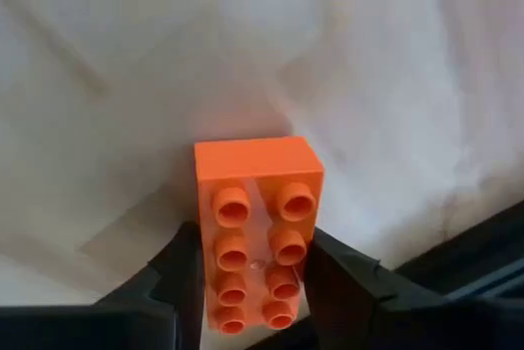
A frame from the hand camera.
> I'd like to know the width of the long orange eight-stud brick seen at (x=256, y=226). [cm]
Somewhere near 3.1cm.
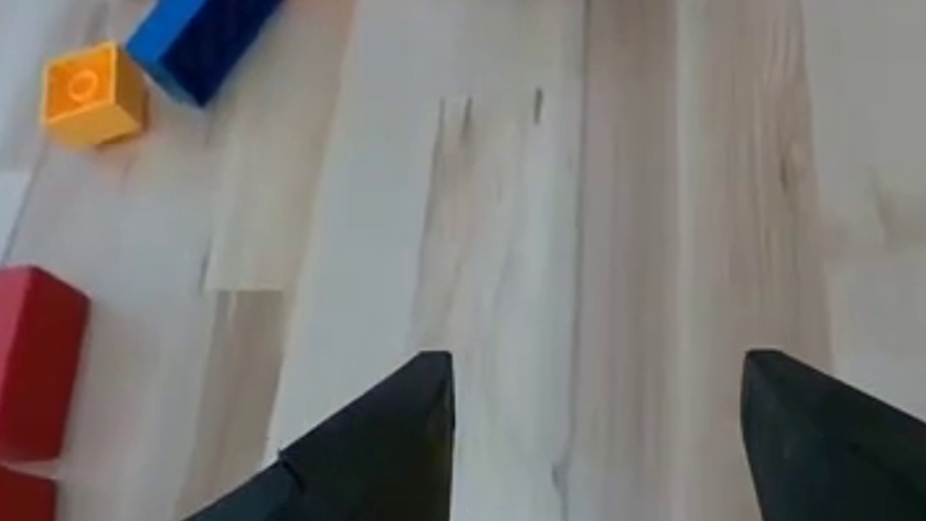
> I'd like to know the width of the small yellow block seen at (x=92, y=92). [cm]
Somewhere near 4.1cm.
